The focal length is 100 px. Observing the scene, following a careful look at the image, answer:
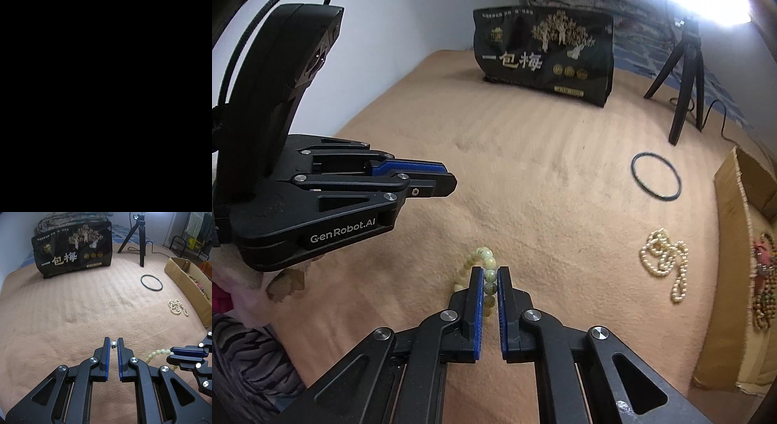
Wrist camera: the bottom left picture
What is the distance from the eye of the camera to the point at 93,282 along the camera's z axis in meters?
0.252

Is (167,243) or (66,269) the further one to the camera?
(167,243)

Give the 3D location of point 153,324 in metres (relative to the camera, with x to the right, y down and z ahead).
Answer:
(0.098, 0.014, 0.191)

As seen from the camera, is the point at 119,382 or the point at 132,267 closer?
the point at 119,382

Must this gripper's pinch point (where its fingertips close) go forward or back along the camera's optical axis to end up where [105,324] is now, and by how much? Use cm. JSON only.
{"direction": "forward", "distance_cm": 6.0}

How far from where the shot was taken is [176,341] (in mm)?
171

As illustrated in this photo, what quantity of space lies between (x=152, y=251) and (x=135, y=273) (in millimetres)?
283

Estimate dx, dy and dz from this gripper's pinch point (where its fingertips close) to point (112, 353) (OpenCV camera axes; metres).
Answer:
(0.002, 0.031, 0.034)

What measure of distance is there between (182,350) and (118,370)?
0.104 meters

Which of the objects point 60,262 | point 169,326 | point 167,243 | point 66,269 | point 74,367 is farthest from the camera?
point 167,243

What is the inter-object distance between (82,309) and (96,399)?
17.7 centimetres

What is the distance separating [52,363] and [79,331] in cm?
8.1

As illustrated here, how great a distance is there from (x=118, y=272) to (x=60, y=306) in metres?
0.189

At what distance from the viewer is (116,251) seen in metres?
0.366

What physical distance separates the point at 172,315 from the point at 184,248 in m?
1.840

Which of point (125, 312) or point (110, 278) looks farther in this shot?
point (110, 278)

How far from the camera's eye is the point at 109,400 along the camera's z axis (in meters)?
0.123

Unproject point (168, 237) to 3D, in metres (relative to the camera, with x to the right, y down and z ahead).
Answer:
(1.266, -1.676, 1.274)

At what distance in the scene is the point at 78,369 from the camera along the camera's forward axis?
74 millimetres

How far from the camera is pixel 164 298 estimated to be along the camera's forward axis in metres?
0.228

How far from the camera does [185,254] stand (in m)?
1.322

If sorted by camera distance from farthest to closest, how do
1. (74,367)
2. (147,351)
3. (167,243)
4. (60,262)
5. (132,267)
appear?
(167,243), (132,267), (60,262), (147,351), (74,367)

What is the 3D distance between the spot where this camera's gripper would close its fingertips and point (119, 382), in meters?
0.077

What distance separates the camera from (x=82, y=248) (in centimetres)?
23.0

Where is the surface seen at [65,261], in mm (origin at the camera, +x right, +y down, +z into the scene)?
(-123, -162, 244)

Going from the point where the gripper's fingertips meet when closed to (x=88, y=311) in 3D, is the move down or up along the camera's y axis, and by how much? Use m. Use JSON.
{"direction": "up", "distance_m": 0.043}

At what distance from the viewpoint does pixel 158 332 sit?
182 millimetres
